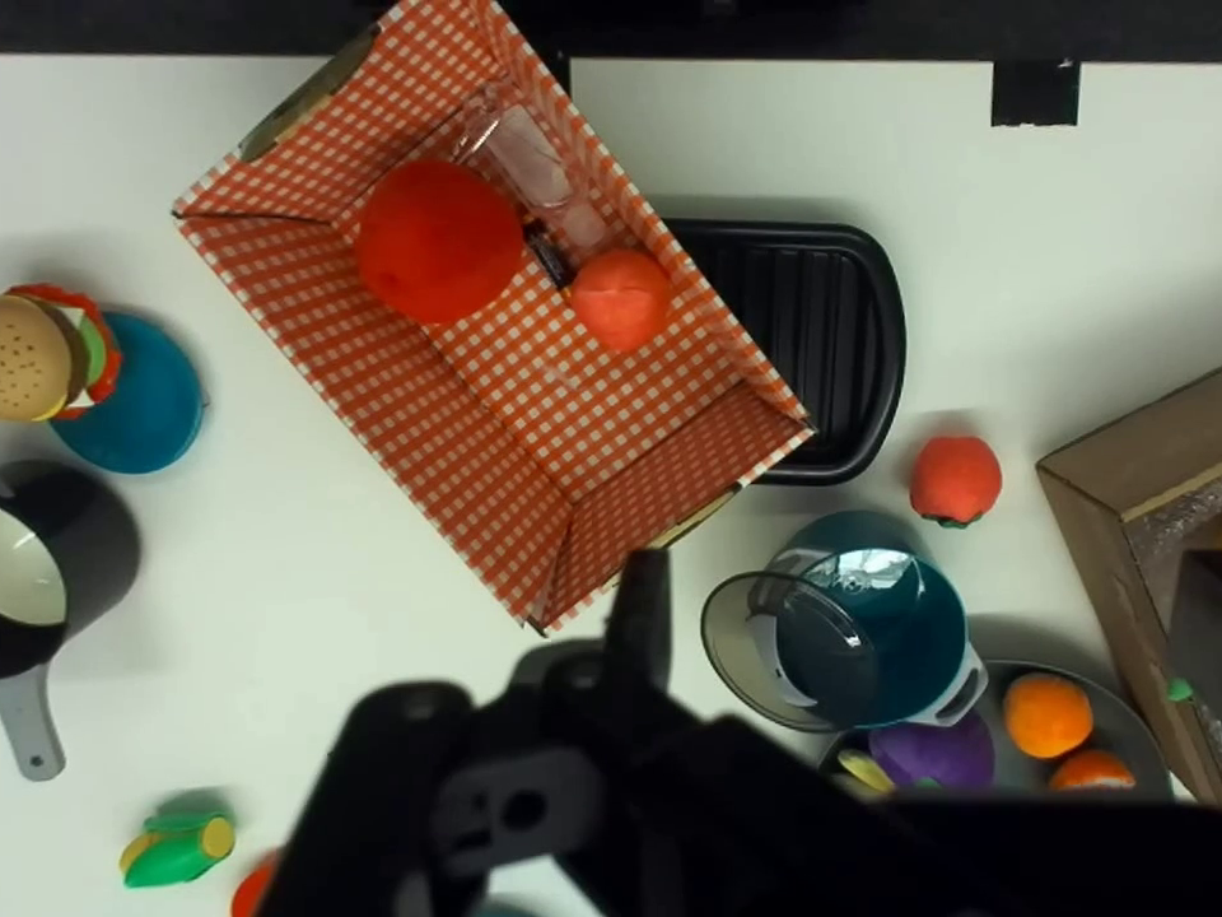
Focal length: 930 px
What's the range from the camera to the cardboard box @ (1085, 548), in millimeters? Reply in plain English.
The cardboard box @ (1085, 548) sits 561 millimeters from the camera.
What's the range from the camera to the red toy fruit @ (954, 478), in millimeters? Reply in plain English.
The red toy fruit @ (954, 478) sits 547 millimeters from the camera.
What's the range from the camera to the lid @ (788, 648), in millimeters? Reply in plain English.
The lid @ (788, 648) sits 540 millimeters from the camera.
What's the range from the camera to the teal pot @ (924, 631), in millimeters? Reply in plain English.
The teal pot @ (924, 631) sits 578 millimeters from the camera.
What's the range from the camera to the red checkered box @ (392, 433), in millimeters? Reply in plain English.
The red checkered box @ (392, 433) sits 467 millimeters from the camera.
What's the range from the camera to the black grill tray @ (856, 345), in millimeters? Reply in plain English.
The black grill tray @ (856, 345) sits 556 millimeters from the camera.
